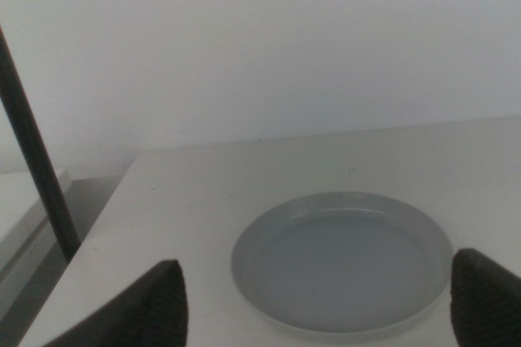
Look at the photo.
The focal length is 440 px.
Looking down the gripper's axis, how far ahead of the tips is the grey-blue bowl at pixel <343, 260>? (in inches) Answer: ~9 inches
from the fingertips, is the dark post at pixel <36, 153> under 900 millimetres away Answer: yes
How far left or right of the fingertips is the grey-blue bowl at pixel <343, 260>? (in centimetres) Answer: 3 centimetres right
